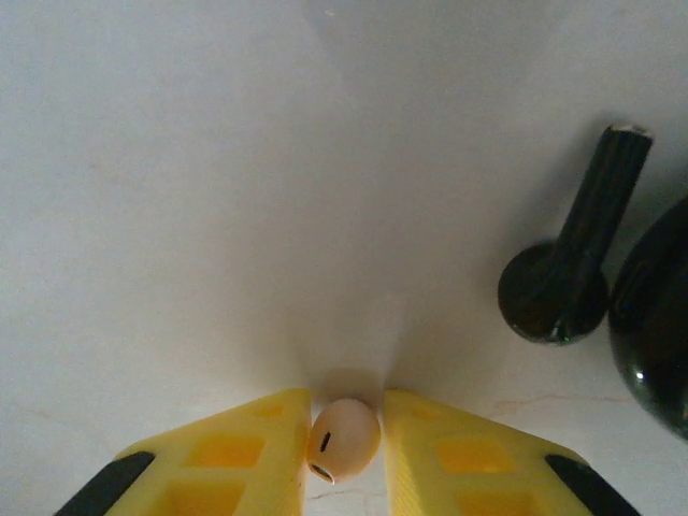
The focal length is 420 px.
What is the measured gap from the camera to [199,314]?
8.6cm

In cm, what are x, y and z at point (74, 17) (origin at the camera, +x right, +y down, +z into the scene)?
(-3.8, -3.4, 6.0)

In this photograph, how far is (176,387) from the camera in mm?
100

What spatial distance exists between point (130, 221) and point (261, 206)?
0.026m

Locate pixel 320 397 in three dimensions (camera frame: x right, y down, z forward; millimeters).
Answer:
(-4, 31, 94)

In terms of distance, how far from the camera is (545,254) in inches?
2.48

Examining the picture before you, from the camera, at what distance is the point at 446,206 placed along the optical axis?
0.066 metres

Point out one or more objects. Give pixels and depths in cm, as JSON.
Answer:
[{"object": "dark slit", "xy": [326, 442], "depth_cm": 8.4}]

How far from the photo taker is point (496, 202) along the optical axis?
0.213 ft

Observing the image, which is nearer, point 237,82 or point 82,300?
point 237,82

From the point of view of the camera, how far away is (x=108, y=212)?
77mm

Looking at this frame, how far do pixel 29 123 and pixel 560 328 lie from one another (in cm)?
9.1

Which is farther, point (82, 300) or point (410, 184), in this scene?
point (82, 300)

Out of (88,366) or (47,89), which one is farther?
(88,366)

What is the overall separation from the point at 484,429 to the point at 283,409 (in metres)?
0.036

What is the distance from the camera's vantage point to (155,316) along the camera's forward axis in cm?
8.9

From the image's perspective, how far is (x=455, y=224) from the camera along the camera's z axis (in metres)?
0.068

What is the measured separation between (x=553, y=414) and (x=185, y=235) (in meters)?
0.081
